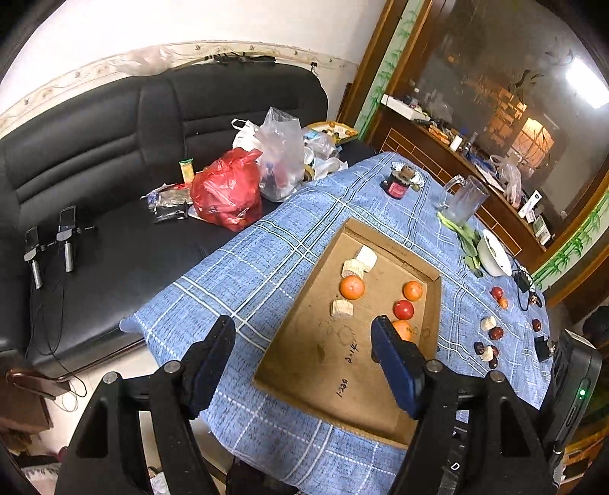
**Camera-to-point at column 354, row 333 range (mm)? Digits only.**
293

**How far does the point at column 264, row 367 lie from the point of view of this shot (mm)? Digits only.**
236

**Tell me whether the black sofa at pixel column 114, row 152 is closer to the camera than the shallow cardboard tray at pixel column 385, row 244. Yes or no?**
No.

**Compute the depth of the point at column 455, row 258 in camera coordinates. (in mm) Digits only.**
466

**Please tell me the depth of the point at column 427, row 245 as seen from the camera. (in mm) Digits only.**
447

